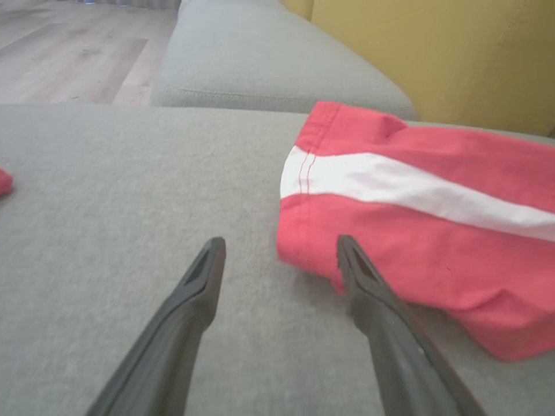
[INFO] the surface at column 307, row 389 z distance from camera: 13 cm.
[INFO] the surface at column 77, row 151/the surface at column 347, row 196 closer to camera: The surface at column 347, row 196.
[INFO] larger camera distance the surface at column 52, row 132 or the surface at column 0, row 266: The surface at column 52, row 132.
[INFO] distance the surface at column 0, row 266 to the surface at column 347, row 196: 20 cm.
